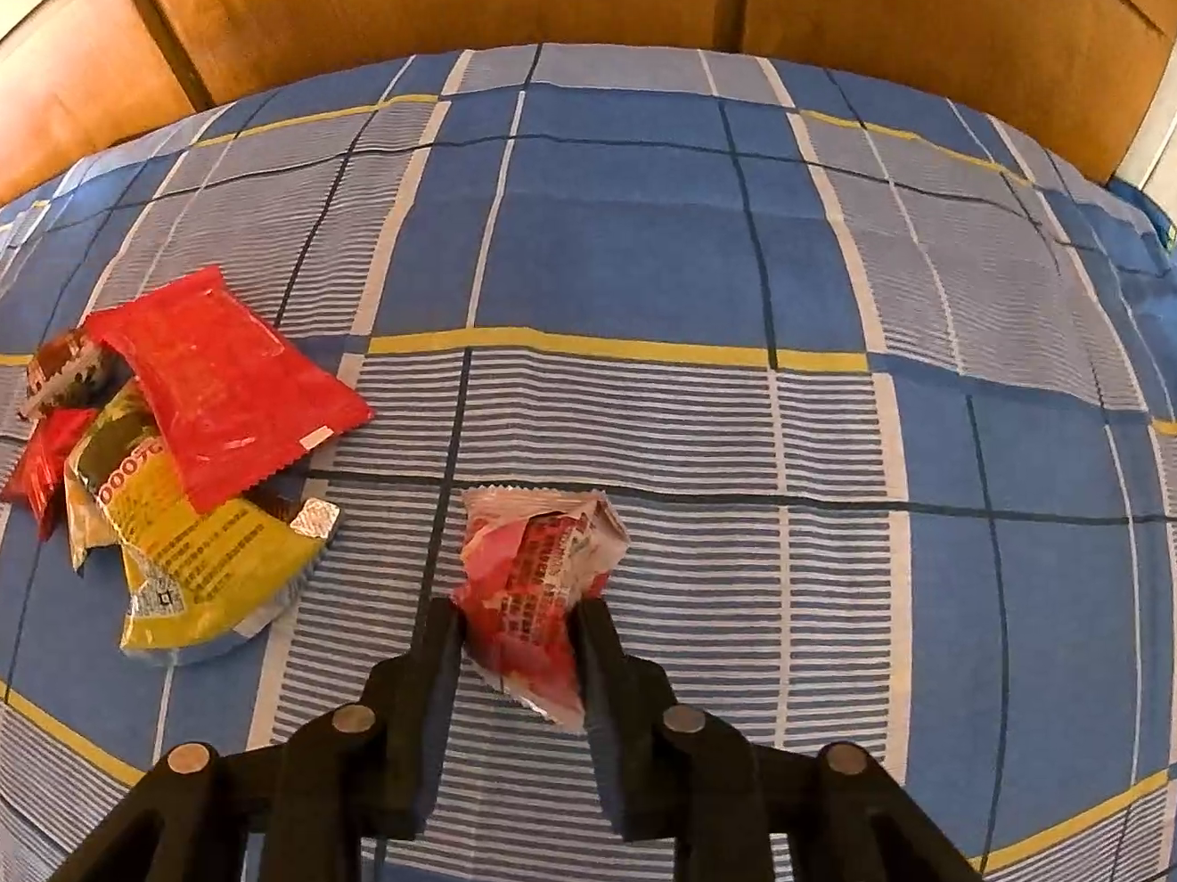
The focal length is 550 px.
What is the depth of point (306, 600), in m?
0.140
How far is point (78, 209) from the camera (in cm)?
25.7
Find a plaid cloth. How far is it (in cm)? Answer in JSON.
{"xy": [705, 248], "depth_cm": 17.0}
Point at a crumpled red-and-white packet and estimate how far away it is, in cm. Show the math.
Pixel: (535, 577)
Edges: (527, 703), (549, 490)
Apparent size = √((549 − 527)² + (703 − 490)²) = 214 px
True size ≈ 4.7 cm
Depth = focal length × true size / apparent size = 550 × 4.7 / 214 = 12.1 cm
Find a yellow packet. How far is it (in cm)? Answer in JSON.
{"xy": [197, 559], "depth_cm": 12.4}
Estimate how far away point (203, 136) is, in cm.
25.7
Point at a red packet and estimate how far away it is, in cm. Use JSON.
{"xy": [224, 381], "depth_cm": 15.2}
